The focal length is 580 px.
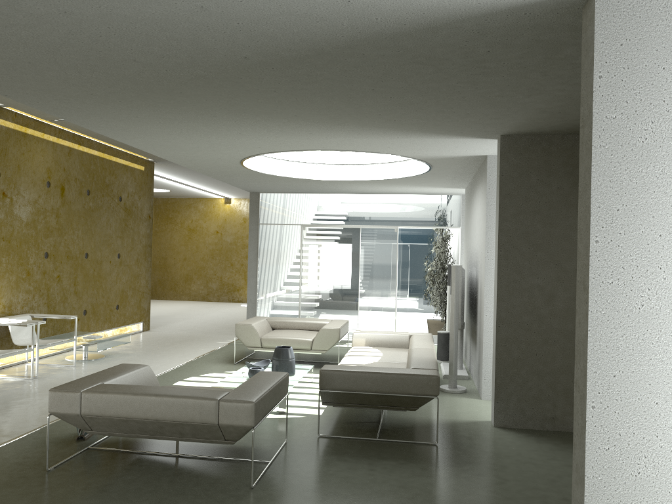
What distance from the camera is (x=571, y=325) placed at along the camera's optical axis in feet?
17.4

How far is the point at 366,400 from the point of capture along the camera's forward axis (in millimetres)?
5001

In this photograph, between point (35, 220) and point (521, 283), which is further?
point (35, 220)

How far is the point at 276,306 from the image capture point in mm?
10826

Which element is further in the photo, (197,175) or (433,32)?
(197,175)

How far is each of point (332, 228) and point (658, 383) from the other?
841 centimetres

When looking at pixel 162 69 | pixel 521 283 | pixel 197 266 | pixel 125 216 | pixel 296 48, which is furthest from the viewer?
pixel 197 266

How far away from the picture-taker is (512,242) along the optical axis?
5.37 meters

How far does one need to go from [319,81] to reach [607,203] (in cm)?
211

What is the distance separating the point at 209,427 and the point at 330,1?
9.00 feet

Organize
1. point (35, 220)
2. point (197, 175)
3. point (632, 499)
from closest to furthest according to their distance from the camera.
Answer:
point (632, 499) < point (35, 220) < point (197, 175)

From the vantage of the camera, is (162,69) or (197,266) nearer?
(162,69)

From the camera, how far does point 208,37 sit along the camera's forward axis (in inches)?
124

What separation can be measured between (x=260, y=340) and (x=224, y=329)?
3.93 metres

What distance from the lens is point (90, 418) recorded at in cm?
399

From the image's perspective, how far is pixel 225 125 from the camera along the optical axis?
17.4ft

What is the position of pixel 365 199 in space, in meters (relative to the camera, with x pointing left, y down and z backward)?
(-0.54, -0.95, -10.62)

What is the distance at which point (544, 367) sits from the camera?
5.32m

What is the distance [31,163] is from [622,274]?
7.69 metres

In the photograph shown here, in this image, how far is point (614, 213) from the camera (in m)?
2.46

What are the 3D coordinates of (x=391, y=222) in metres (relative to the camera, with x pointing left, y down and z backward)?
(-1.00, -0.54, -10.54)

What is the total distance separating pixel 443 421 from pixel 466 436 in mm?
448

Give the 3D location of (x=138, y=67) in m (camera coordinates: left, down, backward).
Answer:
(1.25, -1.17, -3.68)
